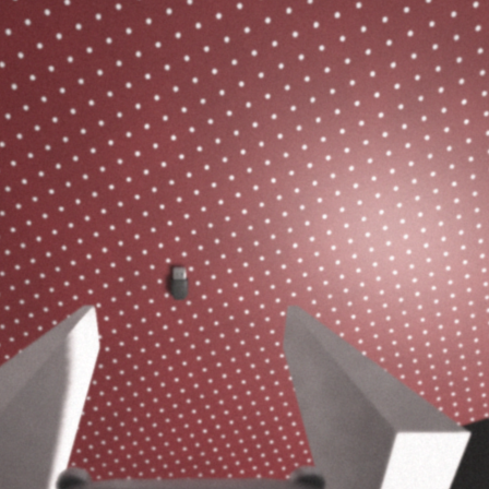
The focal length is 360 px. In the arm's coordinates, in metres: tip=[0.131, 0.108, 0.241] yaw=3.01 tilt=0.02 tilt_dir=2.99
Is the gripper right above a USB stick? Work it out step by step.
USB stick: at (179, 284)
Where the gripper would land: (187, 187)
Offset right in the picture ≈ -0.008 m
Offset up in the picture ≈ -0.098 m
Picture right, in the arm's axes = (cos(yaw), sin(yaw)) = (cos(3.01), sin(3.01)) = (-0.991, 0.131)
Picture up, in the arm's axes = (-sin(yaw), cos(yaw)) = (-0.131, -0.991)
Move = offset right * picture right + offset up * picture up = -0.008 * (-0.991, 0.131) + (-0.098) * (-0.131, -0.991) = (0.021, 0.096) m
Goal = tip + move = (0.131, 0.108) + (0.021, 0.096) = (0.152, 0.204) m
Length of the move = sqrt(0.021^2 + 0.096^2) = 0.098 m
Lined up (within 0.02 m)? 0.098 >= 0.02, so no
